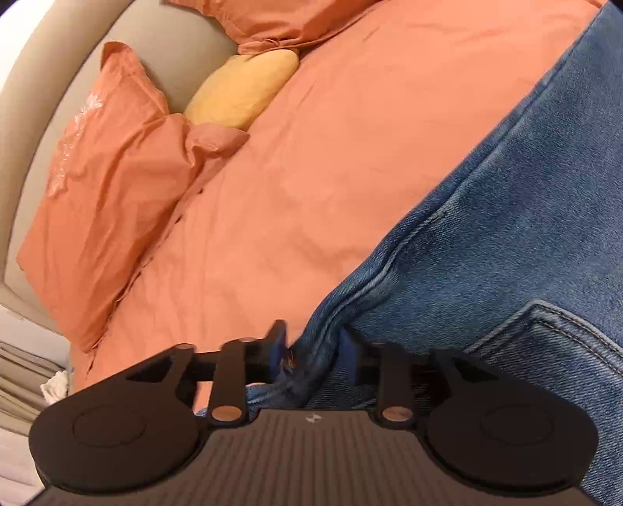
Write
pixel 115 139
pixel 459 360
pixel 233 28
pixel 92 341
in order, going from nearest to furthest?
pixel 459 360
pixel 115 139
pixel 233 28
pixel 92 341

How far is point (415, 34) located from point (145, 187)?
0.44 metres

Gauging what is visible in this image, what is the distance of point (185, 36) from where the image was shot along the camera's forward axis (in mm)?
444

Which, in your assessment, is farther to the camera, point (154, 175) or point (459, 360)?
point (154, 175)

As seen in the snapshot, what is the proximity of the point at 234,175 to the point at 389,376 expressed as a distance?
0.34 meters

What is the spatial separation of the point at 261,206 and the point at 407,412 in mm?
260

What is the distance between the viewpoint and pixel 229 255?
0.961ft

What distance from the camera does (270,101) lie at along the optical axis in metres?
0.40

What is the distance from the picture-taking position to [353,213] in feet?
0.70

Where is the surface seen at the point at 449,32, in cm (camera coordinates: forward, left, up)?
(22.7, -15.1, 25.4)

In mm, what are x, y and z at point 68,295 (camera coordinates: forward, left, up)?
(449, 523, -78)

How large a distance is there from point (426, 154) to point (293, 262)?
0.13 m

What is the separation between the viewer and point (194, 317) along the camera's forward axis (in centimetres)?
29.5

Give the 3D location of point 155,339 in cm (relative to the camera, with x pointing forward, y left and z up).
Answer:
(33.9, 21.4, -10.8)

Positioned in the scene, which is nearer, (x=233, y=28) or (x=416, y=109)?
(x=416, y=109)

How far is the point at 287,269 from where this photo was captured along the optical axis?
23.3 centimetres

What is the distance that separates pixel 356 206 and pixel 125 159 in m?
0.39

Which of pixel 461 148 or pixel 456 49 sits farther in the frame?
pixel 456 49

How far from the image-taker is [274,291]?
232 mm

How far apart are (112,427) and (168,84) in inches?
26.40

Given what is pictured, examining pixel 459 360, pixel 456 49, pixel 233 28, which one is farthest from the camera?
pixel 233 28

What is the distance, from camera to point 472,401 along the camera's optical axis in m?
0.06

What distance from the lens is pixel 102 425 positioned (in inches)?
1.75
